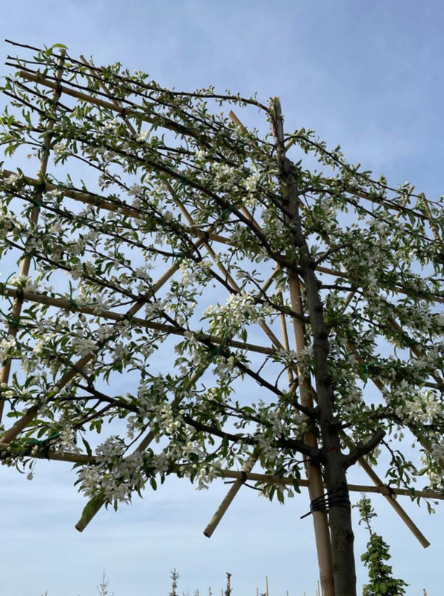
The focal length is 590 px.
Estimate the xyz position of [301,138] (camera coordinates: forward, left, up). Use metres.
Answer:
(3.50, -0.47, 0.94)

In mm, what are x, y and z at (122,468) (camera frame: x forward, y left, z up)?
(2057, 344, -591)

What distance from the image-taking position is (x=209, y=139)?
3.21m

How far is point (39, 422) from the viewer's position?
210cm

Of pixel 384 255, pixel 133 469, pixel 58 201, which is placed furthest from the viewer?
pixel 384 255

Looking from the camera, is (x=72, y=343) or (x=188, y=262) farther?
(x=188, y=262)

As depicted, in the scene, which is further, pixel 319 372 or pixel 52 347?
pixel 319 372

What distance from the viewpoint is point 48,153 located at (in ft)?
8.59

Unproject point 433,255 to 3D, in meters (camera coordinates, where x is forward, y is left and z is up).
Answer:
(3.24, -1.16, 0.23)

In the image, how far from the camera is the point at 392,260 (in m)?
3.01

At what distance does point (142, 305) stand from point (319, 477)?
1045 millimetres

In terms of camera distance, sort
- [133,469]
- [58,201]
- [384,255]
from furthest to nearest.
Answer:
[384,255] > [58,201] > [133,469]

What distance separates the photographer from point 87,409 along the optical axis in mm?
2205

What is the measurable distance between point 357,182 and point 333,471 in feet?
5.85

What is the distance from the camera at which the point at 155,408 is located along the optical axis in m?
2.15

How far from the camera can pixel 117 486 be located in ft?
6.57

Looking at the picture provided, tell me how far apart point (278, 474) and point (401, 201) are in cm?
198

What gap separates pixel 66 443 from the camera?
80.4 inches

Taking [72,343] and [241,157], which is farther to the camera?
[241,157]

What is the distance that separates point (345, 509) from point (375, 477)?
0.57 meters

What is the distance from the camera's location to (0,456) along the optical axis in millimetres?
2010

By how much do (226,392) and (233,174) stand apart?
1052mm

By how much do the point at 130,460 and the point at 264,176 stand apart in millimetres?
1615
